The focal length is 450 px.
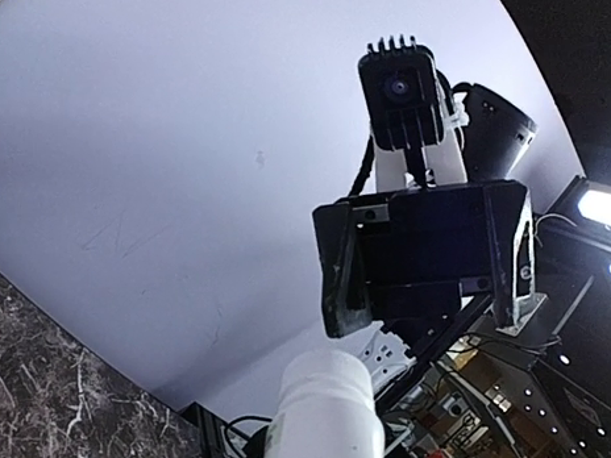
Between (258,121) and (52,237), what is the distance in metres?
0.372

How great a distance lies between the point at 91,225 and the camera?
64.7 cm

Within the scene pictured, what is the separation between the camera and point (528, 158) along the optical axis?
843 millimetres

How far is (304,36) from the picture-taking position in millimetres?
668

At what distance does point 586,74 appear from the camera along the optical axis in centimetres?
238.2

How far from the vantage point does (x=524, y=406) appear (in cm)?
575.3

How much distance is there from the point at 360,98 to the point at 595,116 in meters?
2.675

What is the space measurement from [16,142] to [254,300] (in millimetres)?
469

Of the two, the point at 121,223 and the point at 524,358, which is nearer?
the point at 121,223

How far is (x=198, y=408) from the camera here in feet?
2.474

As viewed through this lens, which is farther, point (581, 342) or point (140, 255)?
point (581, 342)

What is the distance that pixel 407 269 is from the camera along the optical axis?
23.8 centimetres

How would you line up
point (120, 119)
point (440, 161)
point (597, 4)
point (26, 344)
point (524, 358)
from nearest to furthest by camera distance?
1. point (440, 161)
2. point (26, 344)
3. point (120, 119)
4. point (524, 358)
5. point (597, 4)

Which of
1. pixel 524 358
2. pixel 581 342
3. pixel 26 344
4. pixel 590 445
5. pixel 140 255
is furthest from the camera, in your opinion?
pixel 590 445

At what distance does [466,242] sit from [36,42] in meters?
0.659

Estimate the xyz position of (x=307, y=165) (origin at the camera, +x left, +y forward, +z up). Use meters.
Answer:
(-0.003, 0.723, 0.103)

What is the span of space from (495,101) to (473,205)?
0.103 meters

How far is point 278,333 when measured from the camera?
30.93 inches

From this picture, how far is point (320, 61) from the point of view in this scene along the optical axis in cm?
68.4

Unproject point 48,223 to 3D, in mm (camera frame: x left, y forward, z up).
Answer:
(399, 625, 12)

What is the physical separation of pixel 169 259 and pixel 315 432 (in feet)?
2.116

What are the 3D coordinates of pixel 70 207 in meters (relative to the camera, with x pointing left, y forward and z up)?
(0.360, 0.630, 0.036)

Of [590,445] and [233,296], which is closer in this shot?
[233,296]
